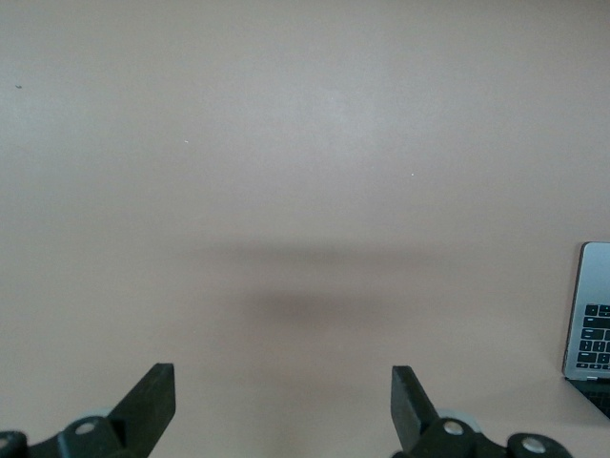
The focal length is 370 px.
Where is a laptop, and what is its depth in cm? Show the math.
Pixel: (587, 348)
Edges: (586, 242), (586, 397)
Size in the image = 397 - 242 = 155 px
Real size ~ 22.3 cm
Depth = focal length * real size / size in the image = 370 * 22.3 / 155 = 53.2 cm
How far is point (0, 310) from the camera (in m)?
0.599
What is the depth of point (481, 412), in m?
0.578
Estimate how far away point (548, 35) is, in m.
0.486
